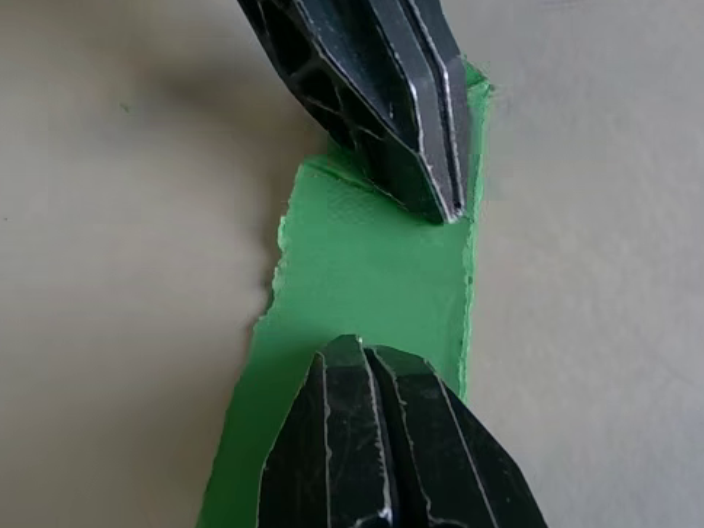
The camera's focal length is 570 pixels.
What's the distance to the spot at pixel 562,463 from the camera position, in inches?
=> 3.8 inches
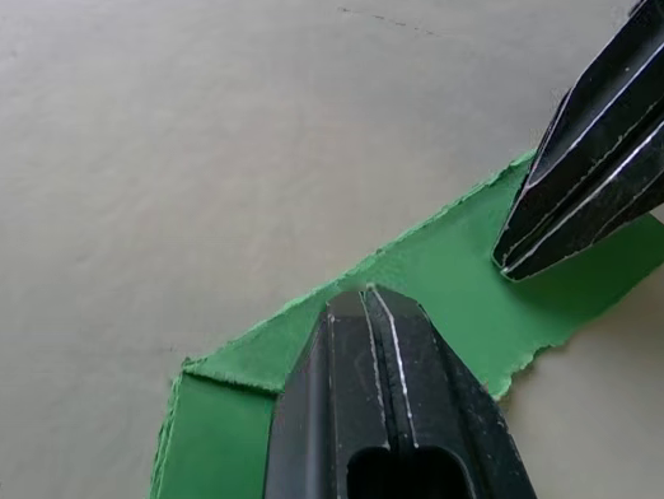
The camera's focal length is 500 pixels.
What's the distance to the spot at pixel 150,451 from the camera position, in inches?
=> 3.3 inches
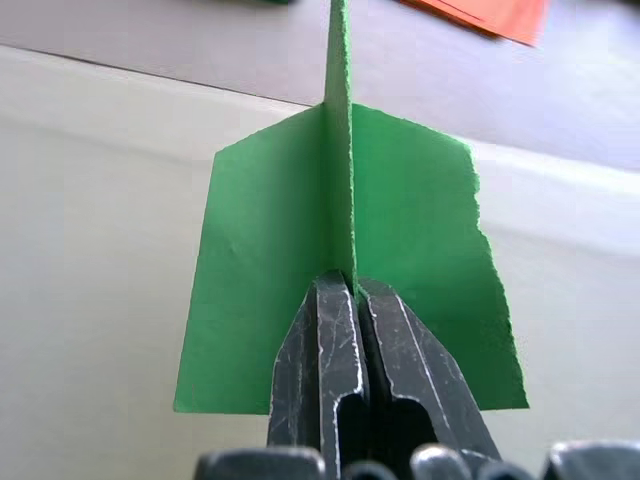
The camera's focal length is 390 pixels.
What's the distance to the spot at pixel 459,375 from the camera position, in inches?
=> 2.5 inches
